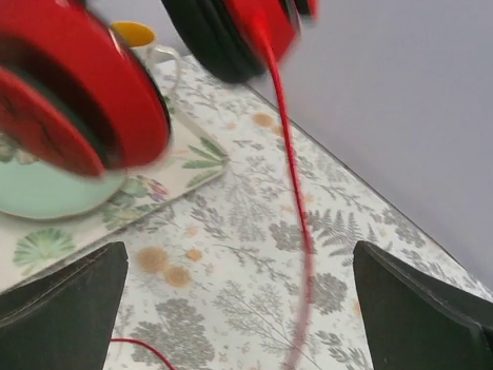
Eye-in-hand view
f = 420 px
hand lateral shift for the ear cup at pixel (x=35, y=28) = 0.066 meters to the left
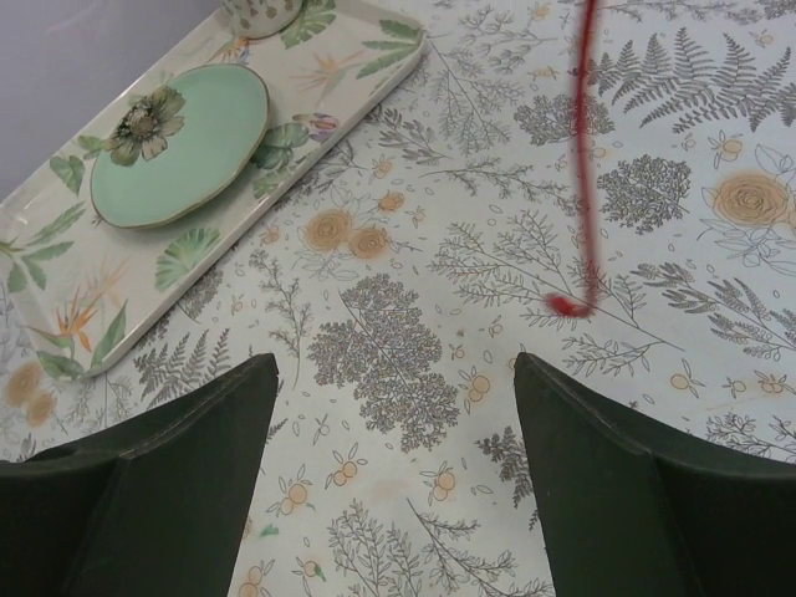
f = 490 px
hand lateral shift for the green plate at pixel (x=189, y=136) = 0.206 meters to the left
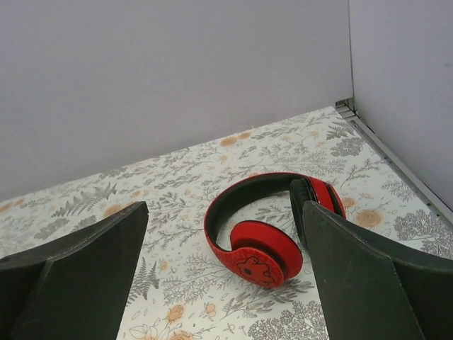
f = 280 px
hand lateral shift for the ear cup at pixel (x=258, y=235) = 0.034 meters to the right
